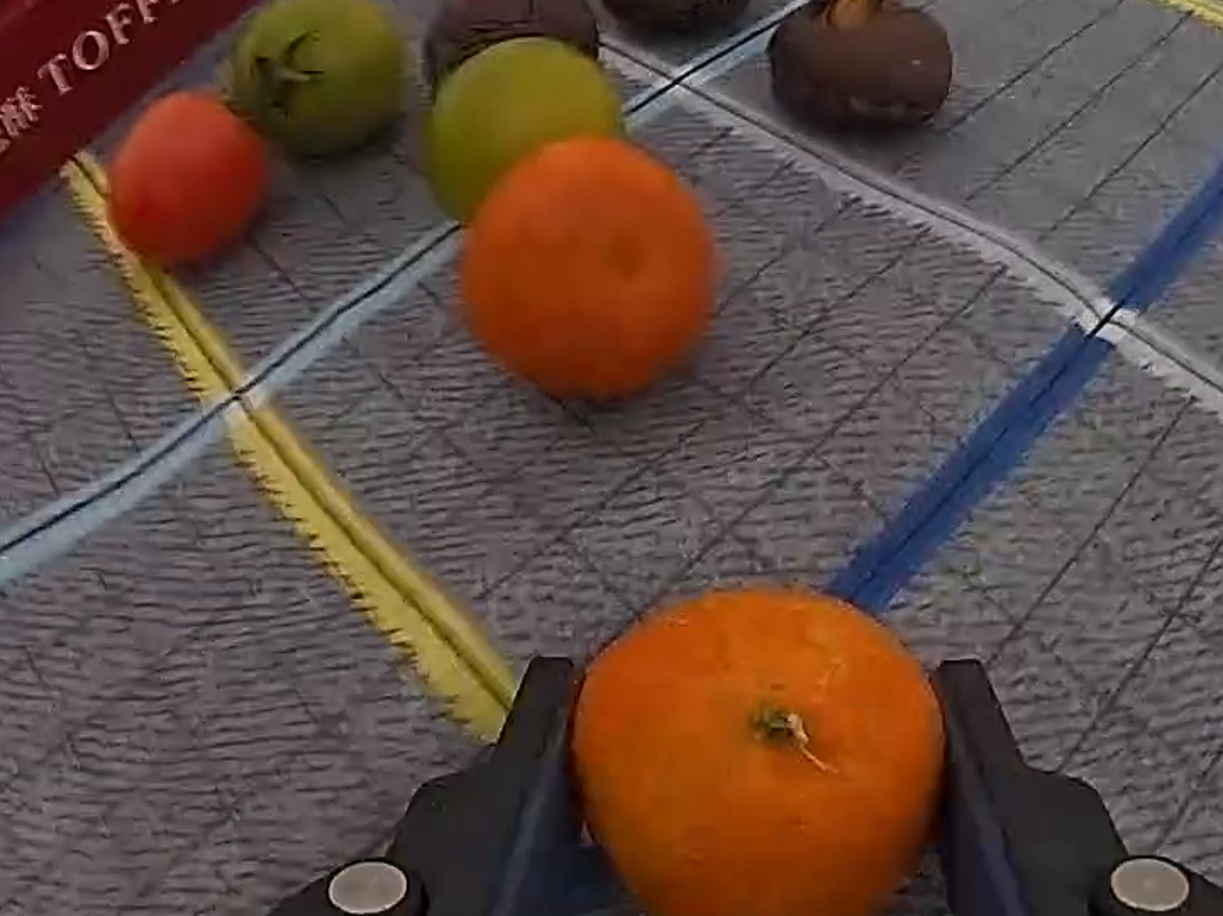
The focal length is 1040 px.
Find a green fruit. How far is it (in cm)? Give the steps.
Position in the image: (525, 93)
Endpoints: (426, 162), (597, 65)
Size in pixels = √((597 - 426)² + (162 - 65)²) = 197 px
Real size ≈ 3.3 cm
Distance = focal length · real size / size in pixels = 1040 · 3.3 / 197 = 17.4 cm
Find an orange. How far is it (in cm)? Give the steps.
Position in the image: (761, 735)
Endpoints: (591, 831), (935, 702)
Size in pixels = √((935 - 591)² + (831 - 702)²) = 367 px
Real size ≈ 3.7 cm
Distance = focal length · real size / size in pixels = 1040 · 3.7 / 367 = 10.5 cm
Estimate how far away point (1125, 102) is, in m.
0.20
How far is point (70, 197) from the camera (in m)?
0.20
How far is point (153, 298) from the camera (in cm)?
17.8
